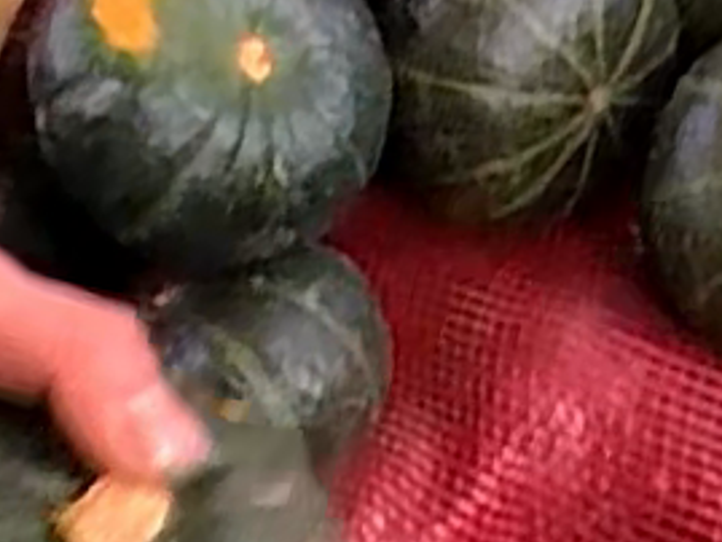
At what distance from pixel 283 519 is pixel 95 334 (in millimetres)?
47

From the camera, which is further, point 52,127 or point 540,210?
point 540,210

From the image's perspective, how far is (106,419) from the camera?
0.905 ft

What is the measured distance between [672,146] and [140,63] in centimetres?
14.7

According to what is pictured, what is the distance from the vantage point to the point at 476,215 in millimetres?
480

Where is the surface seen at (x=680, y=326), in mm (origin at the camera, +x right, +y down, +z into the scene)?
(89, 15, 438)

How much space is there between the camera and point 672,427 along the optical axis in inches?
17.14

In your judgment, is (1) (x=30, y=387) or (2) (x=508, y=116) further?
(2) (x=508, y=116)

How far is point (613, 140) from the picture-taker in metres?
0.479

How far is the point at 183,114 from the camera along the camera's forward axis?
405 mm

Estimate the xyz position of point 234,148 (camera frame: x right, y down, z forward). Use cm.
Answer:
(-3.3, -3.2, 41.2)

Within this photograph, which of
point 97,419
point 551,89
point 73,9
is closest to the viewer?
point 97,419

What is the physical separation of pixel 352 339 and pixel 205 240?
50 millimetres

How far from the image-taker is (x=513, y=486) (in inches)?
17.53

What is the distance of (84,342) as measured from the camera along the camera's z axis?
27.6 cm

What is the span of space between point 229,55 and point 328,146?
0.118 ft

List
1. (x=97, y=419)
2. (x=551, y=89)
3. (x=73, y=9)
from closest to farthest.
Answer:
(x=97, y=419)
(x=73, y=9)
(x=551, y=89)

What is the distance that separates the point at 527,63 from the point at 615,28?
0.030 m

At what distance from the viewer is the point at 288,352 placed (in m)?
0.416

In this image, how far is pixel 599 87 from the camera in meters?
0.457

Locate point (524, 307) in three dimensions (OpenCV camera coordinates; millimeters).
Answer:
(47, 10, 455)

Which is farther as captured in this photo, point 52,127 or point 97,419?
point 52,127
